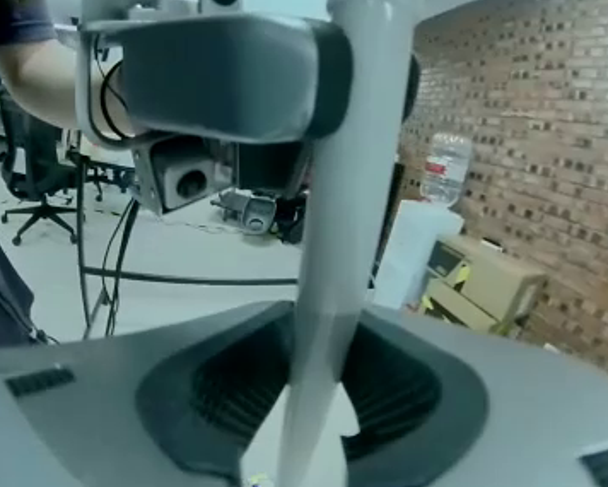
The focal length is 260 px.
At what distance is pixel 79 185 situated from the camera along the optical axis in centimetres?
72.7

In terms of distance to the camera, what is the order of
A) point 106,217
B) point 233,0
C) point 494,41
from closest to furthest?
point 233,0
point 494,41
point 106,217

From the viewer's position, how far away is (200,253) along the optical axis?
76.97 inches

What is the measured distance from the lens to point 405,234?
1479 mm

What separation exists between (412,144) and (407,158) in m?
0.121

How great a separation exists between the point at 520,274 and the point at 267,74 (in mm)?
1248

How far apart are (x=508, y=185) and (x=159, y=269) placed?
7.141 ft

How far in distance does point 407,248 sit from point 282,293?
0.864m

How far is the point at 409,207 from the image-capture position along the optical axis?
1.462 m

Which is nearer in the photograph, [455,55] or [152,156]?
[152,156]

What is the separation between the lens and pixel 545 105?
2.911ft

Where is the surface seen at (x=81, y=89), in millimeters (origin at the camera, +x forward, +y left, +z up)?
(86, 109, 64)

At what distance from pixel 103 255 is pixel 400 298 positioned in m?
1.926

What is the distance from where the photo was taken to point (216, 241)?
2.185m

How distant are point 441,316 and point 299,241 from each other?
63.09 inches

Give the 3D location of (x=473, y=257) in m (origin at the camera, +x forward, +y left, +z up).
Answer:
(1.098, -0.785, -0.101)

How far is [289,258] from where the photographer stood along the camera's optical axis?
7.334ft

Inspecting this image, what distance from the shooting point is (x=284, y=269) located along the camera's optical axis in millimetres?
2079

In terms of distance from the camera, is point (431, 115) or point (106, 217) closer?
point (431, 115)

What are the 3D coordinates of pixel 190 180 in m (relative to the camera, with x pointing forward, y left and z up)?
(0.142, 0.067, 0.034)

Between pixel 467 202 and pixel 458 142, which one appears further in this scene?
pixel 467 202

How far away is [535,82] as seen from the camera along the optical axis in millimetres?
906

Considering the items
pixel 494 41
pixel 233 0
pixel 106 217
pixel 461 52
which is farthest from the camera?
pixel 106 217
